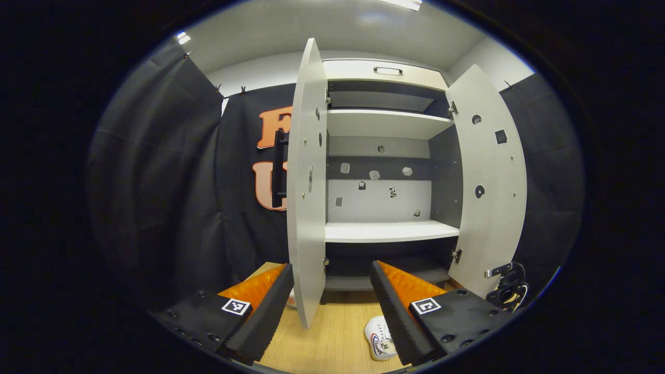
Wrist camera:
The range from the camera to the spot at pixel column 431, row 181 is 665 mm.
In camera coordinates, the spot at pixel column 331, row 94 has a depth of 625 mm.
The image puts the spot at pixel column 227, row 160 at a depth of 836 mm.
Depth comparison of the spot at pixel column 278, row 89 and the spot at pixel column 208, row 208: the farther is the spot at pixel column 278, row 89.
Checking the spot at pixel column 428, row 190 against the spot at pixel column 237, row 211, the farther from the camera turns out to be the spot at pixel column 237, row 211.
